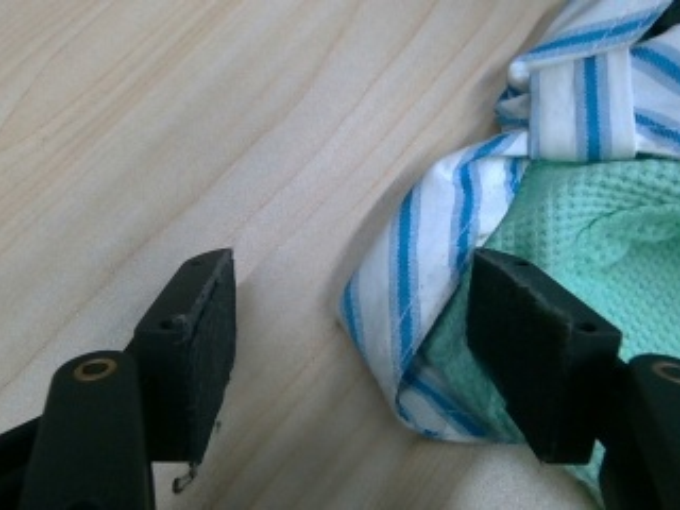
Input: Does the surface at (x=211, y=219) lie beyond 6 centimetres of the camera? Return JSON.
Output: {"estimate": true}
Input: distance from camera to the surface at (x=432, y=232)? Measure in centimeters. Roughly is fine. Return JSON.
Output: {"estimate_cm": 10}
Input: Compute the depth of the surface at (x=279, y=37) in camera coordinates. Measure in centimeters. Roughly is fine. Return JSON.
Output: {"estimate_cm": 13}
